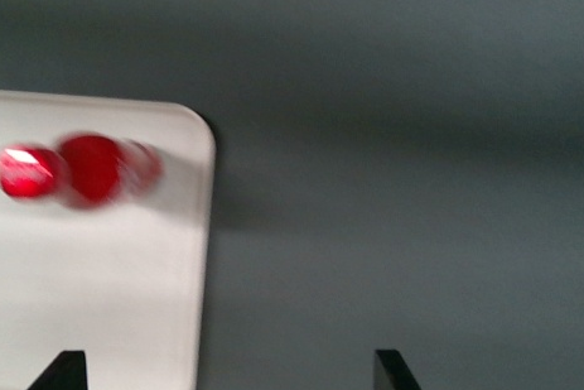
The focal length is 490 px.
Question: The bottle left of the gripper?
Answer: Yes

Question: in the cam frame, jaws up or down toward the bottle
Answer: up

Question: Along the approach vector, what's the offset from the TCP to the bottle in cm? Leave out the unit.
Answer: 13.9

